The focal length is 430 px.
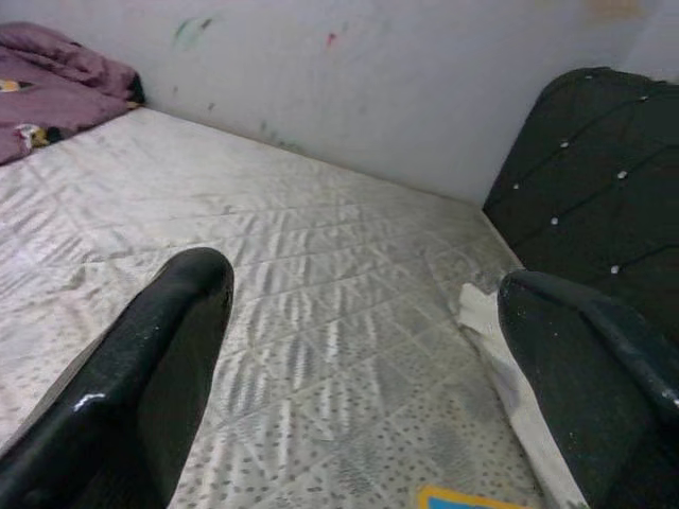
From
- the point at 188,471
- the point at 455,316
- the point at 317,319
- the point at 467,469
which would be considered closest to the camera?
the point at 188,471

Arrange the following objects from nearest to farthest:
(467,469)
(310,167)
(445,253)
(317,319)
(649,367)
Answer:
1. (649,367)
2. (467,469)
3. (317,319)
4. (445,253)
5. (310,167)

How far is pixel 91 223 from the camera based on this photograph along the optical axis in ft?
2.658

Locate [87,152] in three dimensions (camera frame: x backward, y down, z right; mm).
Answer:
(-1046, -247, -620)

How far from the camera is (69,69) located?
4.325ft

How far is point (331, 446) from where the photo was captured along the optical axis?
55.6 cm

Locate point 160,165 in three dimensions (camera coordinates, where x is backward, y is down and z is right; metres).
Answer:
(-1.106, -0.225, -0.466)

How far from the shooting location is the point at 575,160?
1.167 metres

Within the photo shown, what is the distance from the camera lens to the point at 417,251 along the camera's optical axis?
1.140 meters

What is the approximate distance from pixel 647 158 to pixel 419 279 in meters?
0.564

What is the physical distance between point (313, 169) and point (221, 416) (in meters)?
1.022

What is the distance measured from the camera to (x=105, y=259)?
2.406 ft

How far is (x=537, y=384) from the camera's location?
0.287 feet

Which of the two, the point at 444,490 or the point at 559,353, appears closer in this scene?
the point at 559,353

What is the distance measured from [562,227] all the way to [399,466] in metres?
0.856

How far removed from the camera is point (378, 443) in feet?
1.911

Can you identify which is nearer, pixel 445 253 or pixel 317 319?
pixel 317 319

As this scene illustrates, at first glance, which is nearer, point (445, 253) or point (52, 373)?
point (52, 373)

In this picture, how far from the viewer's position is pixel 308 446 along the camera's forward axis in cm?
54.4

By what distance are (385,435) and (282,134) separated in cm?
117.0

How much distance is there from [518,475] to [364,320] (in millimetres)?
347

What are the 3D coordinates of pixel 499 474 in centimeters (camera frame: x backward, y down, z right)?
(-60.8, 31.7, 22.6)

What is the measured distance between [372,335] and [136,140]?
34.91 inches
